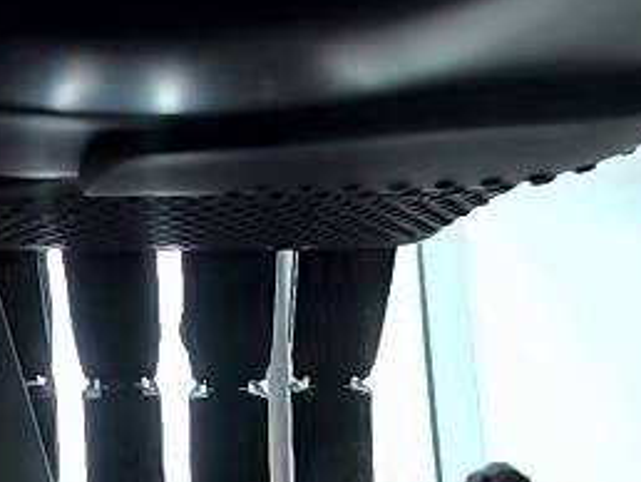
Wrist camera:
### What's farther from the viewpoint: the surface at <326, 170> or the surface at <222, 232>?
surface at <222, 232>

### Relative to the camera, is the surface at <172, 197> nearer than the surface at <33, 279>? Reply YES or NO.
YES

### Work out how far the surface at <619, 120> is from the surface at <33, 279>. Use centimeters. Round it. Digits only.
7

### In terms of distance from the camera, does the surface at <50, 361> exceed the surface at <619, 120>? Reply YES or NO.
YES

